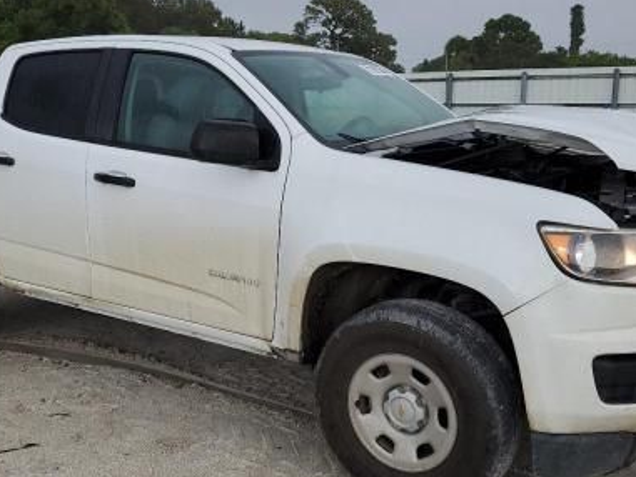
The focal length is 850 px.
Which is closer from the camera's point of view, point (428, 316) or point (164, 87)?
point (428, 316)

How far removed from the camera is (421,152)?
353 cm

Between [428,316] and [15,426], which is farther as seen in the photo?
[15,426]

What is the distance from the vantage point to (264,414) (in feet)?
13.7

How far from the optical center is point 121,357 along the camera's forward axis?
4947mm

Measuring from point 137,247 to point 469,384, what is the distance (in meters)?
1.73

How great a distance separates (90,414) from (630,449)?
2.48 meters

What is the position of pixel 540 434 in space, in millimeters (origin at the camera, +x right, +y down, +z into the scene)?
(776, 688, 3000)

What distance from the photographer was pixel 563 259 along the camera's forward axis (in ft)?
9.59

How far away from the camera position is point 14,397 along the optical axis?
4.34m

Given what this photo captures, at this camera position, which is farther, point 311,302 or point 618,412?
point 311,302

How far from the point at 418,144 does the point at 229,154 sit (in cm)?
77

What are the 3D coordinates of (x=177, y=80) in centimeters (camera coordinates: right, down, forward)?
(-67, -75, 400)

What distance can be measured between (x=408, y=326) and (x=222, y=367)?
1.95 m

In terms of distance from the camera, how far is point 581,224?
115 inches

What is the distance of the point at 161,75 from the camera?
406 centimetres

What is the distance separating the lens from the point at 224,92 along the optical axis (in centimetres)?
381

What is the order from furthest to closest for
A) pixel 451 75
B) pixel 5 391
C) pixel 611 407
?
pixel 451 75
pixel 5 391
pixel 611 407

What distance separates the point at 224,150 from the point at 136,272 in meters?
0.91

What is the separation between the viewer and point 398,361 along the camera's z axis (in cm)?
319

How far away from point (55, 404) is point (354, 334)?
1.85m

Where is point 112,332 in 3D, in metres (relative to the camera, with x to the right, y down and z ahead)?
(-1.34, 0.61, 5.44)

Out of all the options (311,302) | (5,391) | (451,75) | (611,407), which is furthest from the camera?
(451,75)
